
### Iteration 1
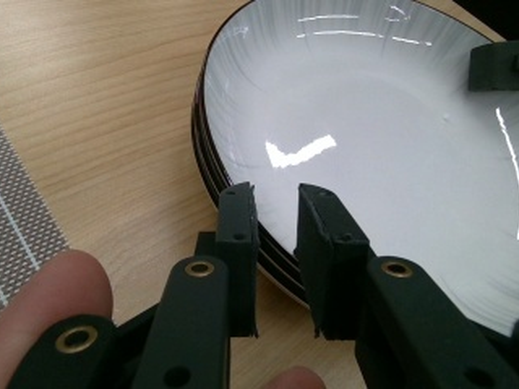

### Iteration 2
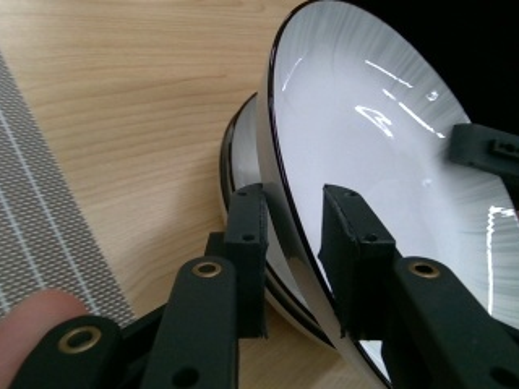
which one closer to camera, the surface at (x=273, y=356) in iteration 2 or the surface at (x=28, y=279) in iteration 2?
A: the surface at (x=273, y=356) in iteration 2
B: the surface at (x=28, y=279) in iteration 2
B

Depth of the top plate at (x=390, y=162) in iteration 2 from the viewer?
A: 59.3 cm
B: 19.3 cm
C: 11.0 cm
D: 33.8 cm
B


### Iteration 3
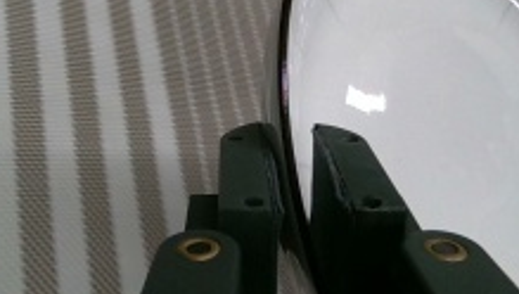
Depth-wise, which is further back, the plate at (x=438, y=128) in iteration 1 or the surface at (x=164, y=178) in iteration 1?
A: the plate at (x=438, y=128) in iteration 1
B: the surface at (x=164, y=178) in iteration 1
A

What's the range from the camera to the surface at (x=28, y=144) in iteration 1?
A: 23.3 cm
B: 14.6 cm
B

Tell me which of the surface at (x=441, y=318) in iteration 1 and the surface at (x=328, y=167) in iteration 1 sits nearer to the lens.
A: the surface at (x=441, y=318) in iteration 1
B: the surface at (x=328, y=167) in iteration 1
A

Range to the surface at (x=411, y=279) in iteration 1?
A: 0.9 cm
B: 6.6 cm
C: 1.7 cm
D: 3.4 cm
B

